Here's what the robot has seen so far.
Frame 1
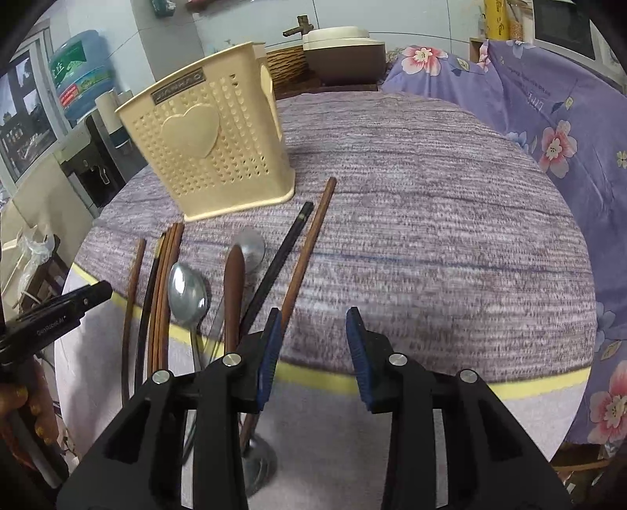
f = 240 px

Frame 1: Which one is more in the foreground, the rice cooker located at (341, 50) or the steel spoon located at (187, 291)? The steel spoon.
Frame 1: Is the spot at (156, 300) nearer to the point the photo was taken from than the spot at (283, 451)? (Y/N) N.
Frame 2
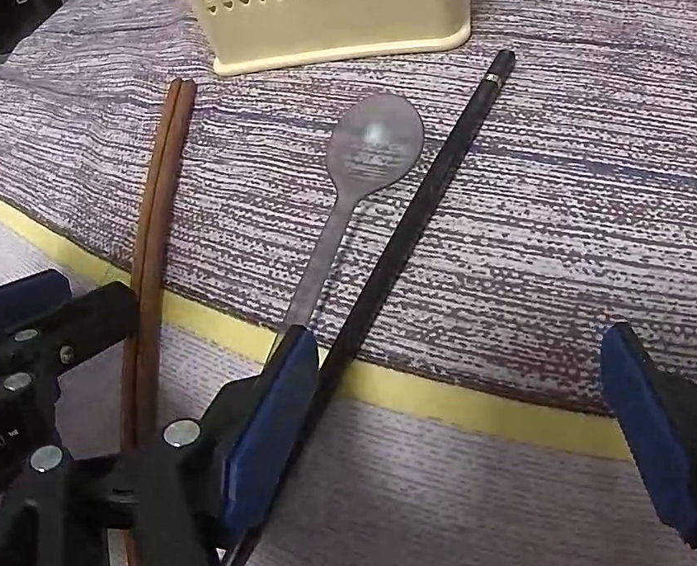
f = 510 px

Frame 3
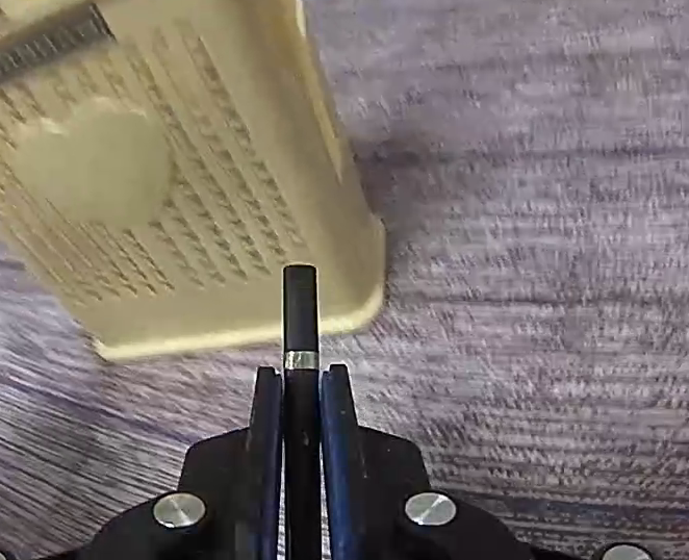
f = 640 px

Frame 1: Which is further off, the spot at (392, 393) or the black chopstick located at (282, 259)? The black chopstick located at (282, 259).
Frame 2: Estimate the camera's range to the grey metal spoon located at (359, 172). 17.9 cm.
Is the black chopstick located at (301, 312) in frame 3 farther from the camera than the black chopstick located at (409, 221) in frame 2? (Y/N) N.
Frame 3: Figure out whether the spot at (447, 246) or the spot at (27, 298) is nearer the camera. The spot at (447, 246).
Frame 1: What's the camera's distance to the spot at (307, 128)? 35.0 cm.
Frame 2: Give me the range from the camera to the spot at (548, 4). 20.9 cm.
